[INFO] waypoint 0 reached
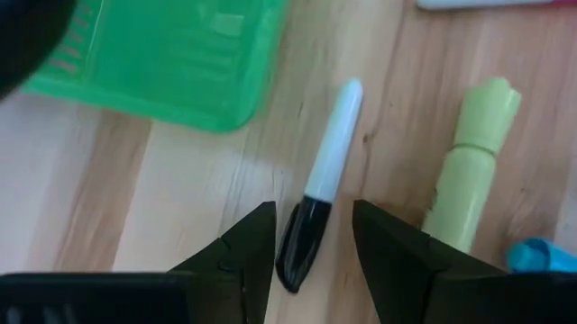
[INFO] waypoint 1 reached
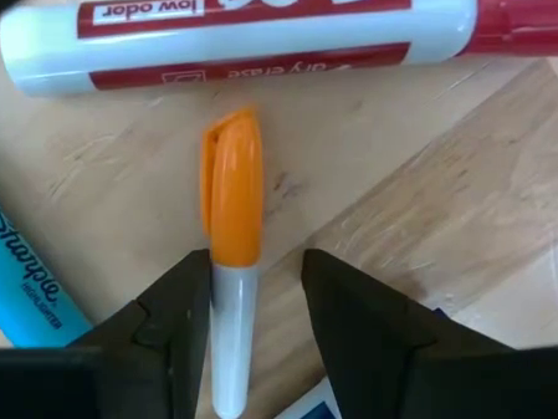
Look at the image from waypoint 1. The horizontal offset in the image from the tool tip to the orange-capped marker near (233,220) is 0.8 centimeters left.
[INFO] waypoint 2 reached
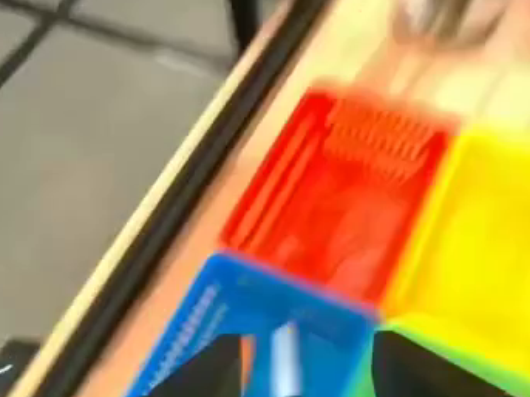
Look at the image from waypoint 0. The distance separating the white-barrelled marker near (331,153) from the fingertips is 2.6 centimeters.
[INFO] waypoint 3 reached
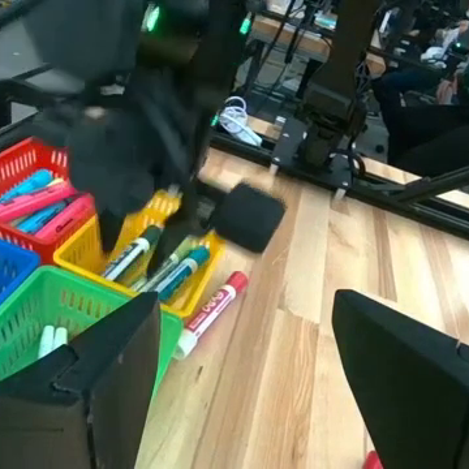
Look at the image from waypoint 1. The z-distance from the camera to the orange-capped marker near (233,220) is 9.1 centimeters.
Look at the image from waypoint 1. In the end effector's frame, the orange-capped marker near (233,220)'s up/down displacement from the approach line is 2.0 centimeters up.
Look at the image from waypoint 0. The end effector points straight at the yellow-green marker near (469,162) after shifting 5.4 centimeters right and 2.1 centimeters up.
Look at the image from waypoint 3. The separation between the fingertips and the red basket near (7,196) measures 37.4 centimeters.
